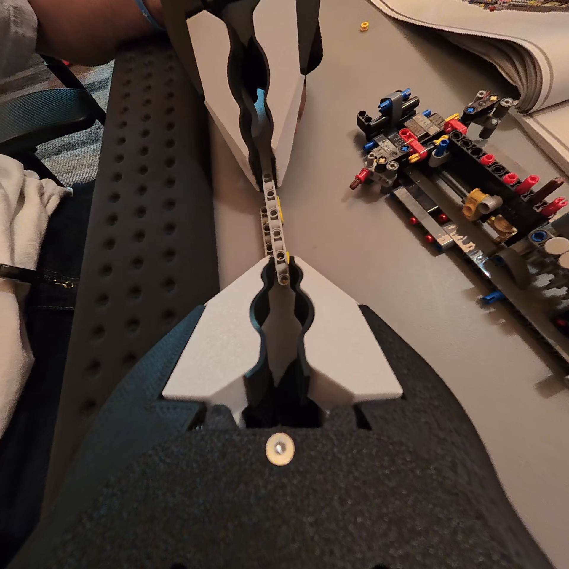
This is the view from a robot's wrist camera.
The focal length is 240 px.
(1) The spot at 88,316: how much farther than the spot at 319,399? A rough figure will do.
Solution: About 8 centimeters.
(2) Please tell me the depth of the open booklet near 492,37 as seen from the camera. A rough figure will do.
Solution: About 17 centimeters.
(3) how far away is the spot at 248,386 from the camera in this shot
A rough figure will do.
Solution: About 7 centimeters.
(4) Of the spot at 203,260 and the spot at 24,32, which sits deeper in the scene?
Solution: The spot at 24,32.
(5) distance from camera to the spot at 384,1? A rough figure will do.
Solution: About 25 centimeters.
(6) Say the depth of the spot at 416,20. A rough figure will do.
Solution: About 23 centimeters.
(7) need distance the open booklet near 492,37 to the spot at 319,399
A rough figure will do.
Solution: About 27 centimeters.
